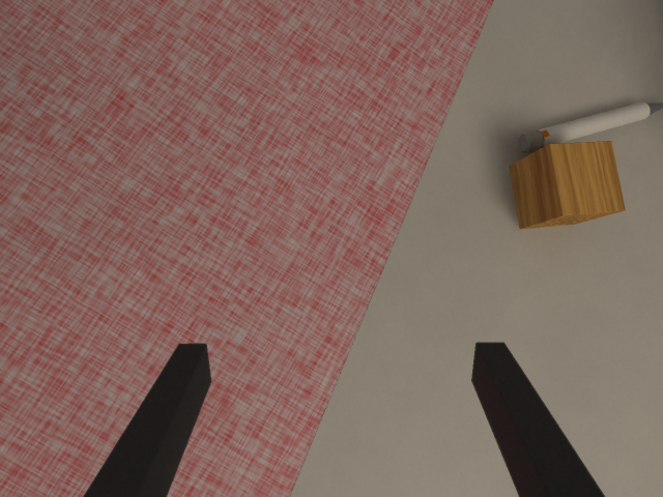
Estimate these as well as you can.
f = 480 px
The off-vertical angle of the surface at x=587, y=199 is 90°.
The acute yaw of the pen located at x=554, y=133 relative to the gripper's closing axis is 18°.
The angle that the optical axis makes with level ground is 76°.
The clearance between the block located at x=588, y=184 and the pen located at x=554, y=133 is 0.6 cm.
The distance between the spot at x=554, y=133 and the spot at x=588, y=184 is 4.8 cm.
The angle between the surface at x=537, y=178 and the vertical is 0°.
